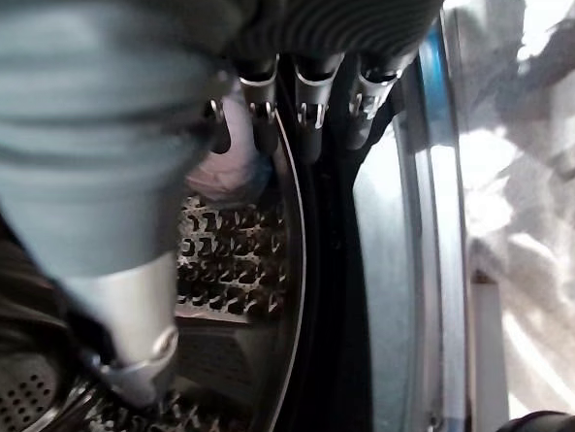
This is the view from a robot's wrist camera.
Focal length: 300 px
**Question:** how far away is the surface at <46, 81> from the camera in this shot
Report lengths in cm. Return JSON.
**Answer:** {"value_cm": 4.4}

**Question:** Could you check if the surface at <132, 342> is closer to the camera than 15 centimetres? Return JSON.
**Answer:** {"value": true}

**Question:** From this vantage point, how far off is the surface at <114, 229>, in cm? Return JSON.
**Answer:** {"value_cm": 6.0}

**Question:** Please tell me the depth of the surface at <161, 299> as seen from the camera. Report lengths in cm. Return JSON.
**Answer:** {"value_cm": 7.2}

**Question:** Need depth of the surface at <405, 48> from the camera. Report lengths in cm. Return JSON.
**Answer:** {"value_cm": 8.5}

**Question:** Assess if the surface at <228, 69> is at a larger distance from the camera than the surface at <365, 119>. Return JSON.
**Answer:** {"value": false}

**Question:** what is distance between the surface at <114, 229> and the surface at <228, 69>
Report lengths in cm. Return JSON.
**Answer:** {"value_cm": 4.0}

